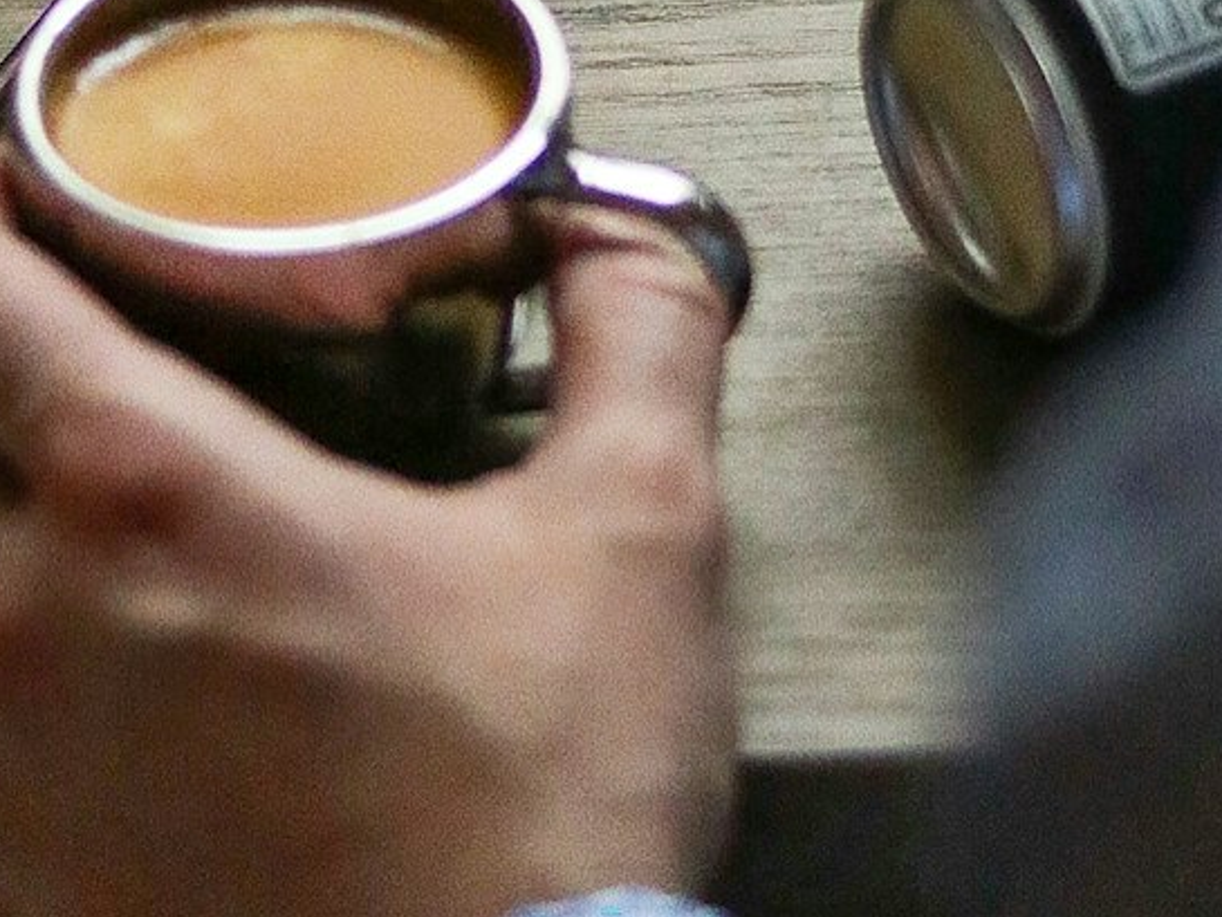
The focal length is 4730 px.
Camera-to-espresso cup range? Roughly is fine. approximately 60 cm
how far away is the espresso cup @ (321, 146) from the can lid @ (983, 126)
Roughly is fine. approximately 9 cm
